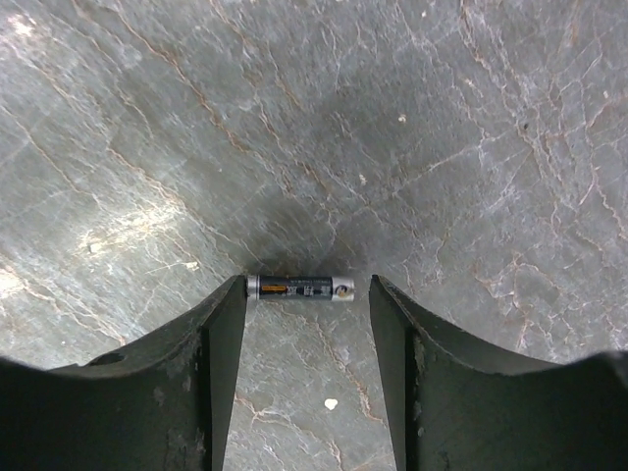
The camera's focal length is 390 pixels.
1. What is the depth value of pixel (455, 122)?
14.3cm
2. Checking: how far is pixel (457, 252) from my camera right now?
16.5cm
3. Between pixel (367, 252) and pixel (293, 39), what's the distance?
8.4cm
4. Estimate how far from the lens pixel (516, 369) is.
6.1cm
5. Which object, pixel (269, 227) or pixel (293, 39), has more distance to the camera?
pixel (269, 227)
